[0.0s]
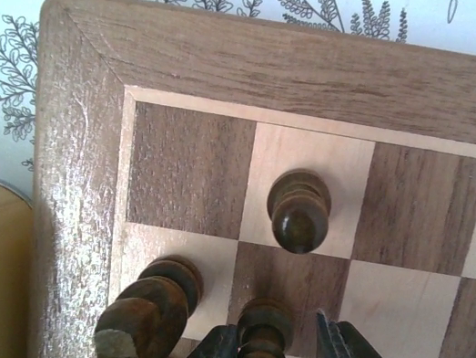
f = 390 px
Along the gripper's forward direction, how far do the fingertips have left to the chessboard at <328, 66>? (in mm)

About 26 mm.

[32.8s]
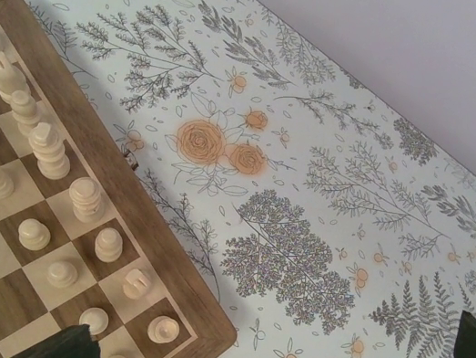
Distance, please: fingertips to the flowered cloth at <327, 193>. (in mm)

That's about 262 mm.

